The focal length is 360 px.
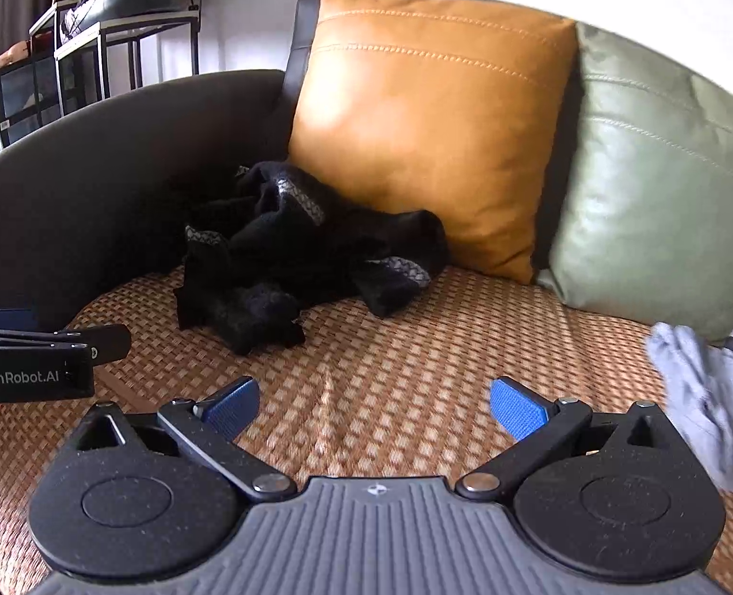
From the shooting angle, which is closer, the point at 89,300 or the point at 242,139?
the point at 89,300

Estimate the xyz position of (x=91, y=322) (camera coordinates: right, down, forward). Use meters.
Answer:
(-0.303, 0.026, 0.306)

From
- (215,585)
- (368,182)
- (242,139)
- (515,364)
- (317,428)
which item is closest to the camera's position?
(215,585)

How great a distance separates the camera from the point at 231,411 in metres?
0.101

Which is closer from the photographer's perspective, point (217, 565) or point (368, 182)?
point (217, 565)

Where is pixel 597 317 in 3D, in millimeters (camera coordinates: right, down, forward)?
(293, 25, 384)

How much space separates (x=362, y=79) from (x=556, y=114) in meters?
0.246

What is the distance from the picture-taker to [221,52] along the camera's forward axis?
0.691m

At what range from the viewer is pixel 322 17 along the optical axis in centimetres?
40.6

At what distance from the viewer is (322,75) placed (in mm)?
422

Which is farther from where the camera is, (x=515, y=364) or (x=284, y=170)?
(x=284, y=170)

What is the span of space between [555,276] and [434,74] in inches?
11.61

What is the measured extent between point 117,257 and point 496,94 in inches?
20.52

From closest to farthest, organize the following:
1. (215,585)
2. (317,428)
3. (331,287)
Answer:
(215,585) → (317,428) → (331,287)

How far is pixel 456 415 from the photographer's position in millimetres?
259

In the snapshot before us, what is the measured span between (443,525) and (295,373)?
25.4 cm

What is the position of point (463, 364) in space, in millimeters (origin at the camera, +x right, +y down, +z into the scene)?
(85, 59, 303)

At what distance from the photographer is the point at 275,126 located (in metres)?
0.595

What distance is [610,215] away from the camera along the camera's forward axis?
13.43 inches

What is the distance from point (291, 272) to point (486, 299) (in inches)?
8.56

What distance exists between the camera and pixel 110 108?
0.353m

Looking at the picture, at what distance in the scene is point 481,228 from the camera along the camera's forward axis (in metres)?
0.400

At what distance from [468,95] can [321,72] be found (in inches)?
8.27
